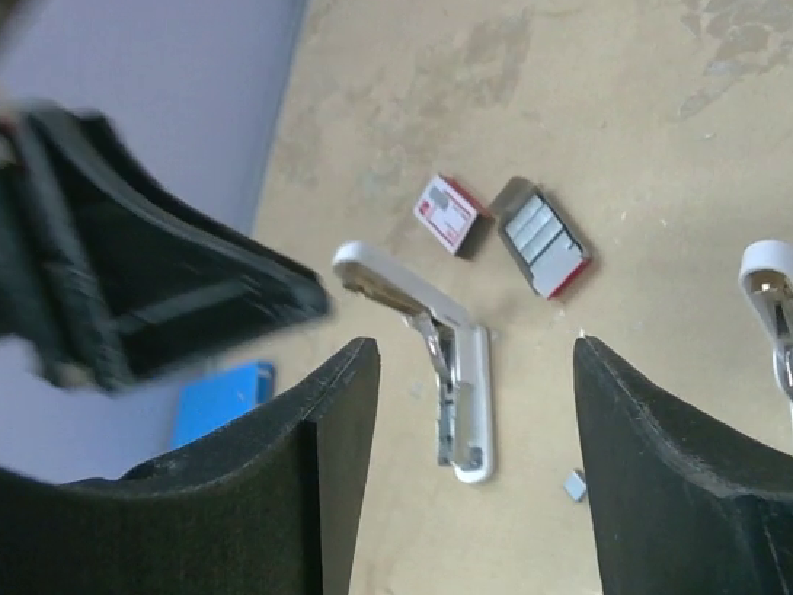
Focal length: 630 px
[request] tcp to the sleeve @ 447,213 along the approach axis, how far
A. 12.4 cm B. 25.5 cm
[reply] B
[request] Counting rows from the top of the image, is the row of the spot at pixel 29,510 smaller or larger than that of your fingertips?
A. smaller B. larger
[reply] B
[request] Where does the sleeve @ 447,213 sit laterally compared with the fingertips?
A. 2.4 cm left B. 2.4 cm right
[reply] A
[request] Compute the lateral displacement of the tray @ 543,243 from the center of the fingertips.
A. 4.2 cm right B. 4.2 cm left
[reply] A
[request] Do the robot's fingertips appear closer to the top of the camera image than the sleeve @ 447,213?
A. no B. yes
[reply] A
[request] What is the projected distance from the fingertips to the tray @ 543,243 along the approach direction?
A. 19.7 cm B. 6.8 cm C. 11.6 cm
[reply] A
